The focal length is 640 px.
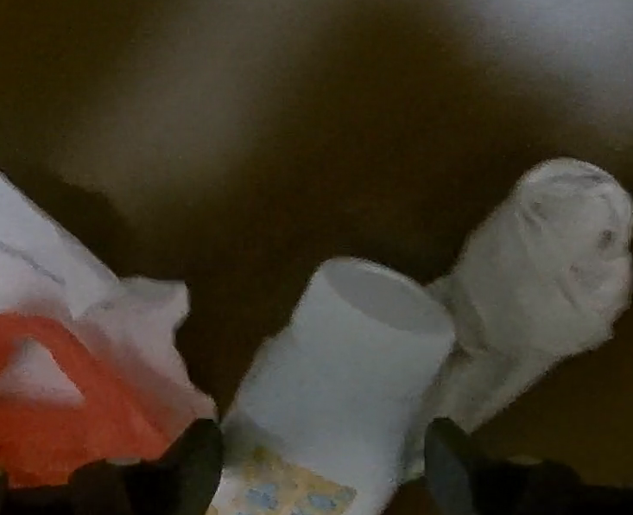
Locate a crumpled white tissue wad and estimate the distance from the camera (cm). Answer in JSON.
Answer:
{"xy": [553, 284], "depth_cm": 15.1}

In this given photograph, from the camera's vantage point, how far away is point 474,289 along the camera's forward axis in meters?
0.164

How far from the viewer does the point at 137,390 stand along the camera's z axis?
0.207 metres

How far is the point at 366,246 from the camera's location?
0.186 meters

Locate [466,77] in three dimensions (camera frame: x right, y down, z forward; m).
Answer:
(0.040, -0.048, 0.164)

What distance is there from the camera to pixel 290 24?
0.164m

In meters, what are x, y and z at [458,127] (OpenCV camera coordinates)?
(0.038, -0.035, 0.169)

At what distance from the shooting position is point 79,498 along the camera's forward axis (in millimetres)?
83

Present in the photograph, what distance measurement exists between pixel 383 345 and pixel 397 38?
0.080 meters

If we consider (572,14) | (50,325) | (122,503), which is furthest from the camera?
(50,325)

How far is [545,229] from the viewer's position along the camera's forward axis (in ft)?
0.496

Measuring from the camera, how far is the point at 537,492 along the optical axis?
0.084m

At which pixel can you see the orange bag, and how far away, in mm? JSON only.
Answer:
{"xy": [9, 422], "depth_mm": 213}

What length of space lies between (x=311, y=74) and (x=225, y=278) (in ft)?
0.220

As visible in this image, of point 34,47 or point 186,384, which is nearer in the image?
point 34,47

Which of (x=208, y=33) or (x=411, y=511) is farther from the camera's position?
(x=411, y=511)

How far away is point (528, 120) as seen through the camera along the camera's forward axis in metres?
0.165

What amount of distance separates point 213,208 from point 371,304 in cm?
6.1

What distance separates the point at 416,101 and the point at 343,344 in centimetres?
6.8
